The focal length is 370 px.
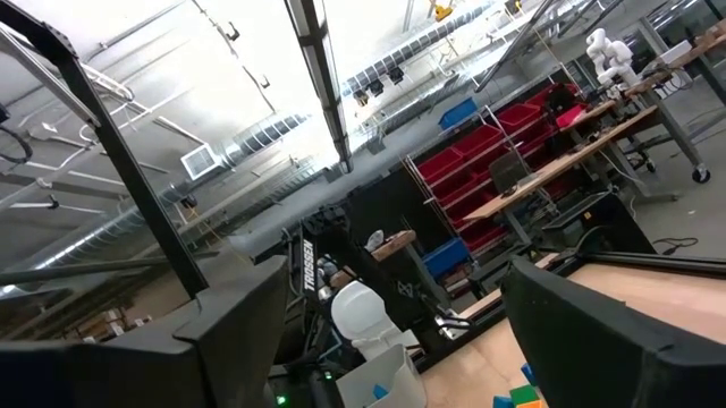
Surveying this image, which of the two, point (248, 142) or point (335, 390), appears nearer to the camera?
point (335, 390)

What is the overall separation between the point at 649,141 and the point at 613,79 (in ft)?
2.576

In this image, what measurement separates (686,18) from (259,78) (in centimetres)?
495.6

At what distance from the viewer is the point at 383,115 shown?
4908mm

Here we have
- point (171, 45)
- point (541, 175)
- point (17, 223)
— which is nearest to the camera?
point (171, 45)

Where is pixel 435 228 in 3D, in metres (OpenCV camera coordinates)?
(0.879, 0.285, 4.595)

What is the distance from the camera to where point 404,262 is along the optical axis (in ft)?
9.965

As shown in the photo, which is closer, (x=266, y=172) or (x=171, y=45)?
(x=171, y=45)

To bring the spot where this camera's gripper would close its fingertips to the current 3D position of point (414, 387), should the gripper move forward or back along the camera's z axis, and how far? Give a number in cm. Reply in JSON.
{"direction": "forward", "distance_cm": 50.3}

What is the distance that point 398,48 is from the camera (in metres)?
3.970

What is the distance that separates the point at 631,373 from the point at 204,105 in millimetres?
3959

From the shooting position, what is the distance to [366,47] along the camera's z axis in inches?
157.39

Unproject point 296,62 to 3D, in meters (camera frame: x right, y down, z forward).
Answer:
(-0.686, -1.437, 3.670)

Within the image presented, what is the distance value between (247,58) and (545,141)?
347.9 cm

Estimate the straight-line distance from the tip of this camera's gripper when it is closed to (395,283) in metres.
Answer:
0.649

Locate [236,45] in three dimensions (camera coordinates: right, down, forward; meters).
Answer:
(-1.086, -1.353, 3.079)

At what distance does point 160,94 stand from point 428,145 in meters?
3.043

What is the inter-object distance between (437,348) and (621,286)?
0.358 metres

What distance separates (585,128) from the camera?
12.357 feet

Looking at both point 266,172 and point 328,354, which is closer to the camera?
point 328,354

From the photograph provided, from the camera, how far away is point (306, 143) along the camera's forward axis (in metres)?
4.888

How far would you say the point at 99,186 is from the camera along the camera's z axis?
3.704 meters

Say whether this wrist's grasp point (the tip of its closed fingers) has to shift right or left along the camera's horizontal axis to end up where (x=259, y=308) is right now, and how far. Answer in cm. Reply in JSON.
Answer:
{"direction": "left", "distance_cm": 3.4}

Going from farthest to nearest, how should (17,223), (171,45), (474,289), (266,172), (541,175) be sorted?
(266,172), (17,223), (541,175), (171,45), (474,289)

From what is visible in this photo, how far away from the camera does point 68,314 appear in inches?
174.43

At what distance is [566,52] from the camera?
16.308 feet

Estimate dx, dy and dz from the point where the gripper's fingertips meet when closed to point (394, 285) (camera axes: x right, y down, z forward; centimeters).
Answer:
(4.8, 14.1, 62.8)
